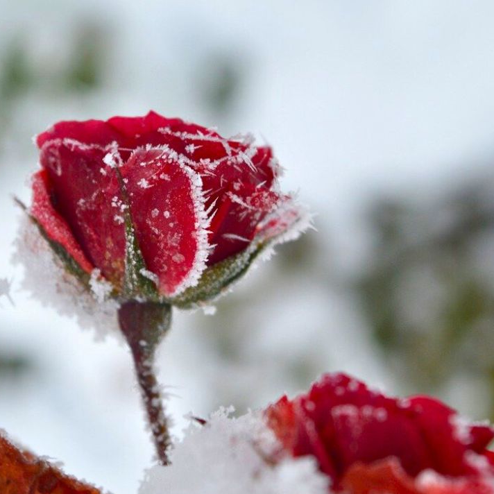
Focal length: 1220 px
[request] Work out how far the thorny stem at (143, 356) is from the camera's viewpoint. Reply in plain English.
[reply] The z-distance from the camera to the thorny stem at (143, 356) is 158 millimetres.
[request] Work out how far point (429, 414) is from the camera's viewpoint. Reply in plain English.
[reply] The z-distance from the camera to point (429, 414) is 118 millimetres.
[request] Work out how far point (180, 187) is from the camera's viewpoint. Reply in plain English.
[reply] The z-distance from the camera to point (180, 187) is 142 millimetres.
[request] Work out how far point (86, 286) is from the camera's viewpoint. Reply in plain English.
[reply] The z-distance from the camera to point (86, 286) is 157 millimetres.
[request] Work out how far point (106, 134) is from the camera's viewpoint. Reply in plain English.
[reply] The z-distance from the camera to point (106, 134) is 147 millimetres.
